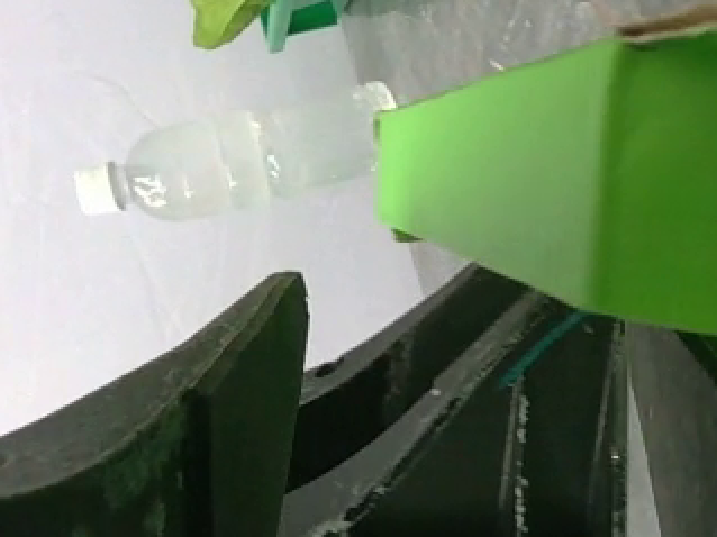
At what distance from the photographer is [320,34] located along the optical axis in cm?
77.1

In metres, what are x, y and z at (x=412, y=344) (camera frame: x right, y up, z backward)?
(0.014, -0.019, -0.227)

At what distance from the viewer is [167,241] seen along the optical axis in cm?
76.2

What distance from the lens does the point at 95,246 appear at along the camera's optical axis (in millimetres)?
759

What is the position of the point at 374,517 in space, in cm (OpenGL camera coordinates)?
(0.4, -5.3, -19.6)

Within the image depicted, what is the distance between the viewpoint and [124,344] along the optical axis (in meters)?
0.755

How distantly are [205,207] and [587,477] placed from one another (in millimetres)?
422

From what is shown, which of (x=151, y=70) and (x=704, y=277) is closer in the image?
(x=704, y=277)

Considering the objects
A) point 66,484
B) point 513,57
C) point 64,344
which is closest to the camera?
point 66,484

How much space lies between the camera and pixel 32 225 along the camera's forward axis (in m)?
0.758

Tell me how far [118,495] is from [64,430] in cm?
1.9

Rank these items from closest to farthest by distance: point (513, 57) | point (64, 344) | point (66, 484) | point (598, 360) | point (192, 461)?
1. point (66, 484)
2. point (192, 461)
3. point (598, 360)
4. point (513, 57)
5. point (64, 344)

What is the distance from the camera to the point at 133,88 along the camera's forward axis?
30.28 inches

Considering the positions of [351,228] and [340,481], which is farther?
[351,228]

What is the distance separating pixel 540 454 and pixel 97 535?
0.141 m

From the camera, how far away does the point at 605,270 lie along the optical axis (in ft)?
0.256

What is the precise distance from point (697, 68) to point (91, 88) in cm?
75.3

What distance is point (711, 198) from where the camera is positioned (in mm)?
74

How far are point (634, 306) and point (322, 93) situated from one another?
71.2 cm

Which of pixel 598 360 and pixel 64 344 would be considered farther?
pixel 64 344

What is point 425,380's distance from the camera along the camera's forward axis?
0.228 m

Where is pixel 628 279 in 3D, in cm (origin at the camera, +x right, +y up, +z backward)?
(2.4, -0.1, -7.7)

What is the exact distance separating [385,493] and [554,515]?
0.141 feet
